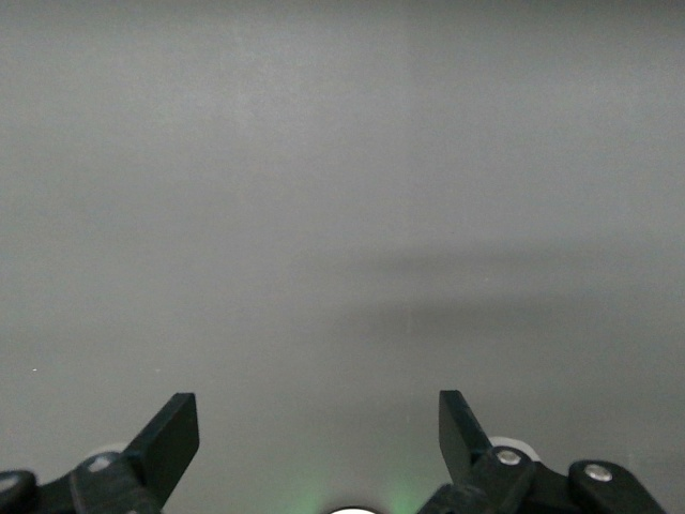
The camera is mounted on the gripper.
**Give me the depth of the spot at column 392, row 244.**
Estimated at 58 cm.

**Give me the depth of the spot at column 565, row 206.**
Estimated at 56 cm.

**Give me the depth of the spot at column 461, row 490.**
Estimated at 9 cm.

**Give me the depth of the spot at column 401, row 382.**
Estimated at 63 cm.

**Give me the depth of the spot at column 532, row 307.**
Estimated at 60 cm.

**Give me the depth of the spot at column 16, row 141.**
Estimated at 55 cm.

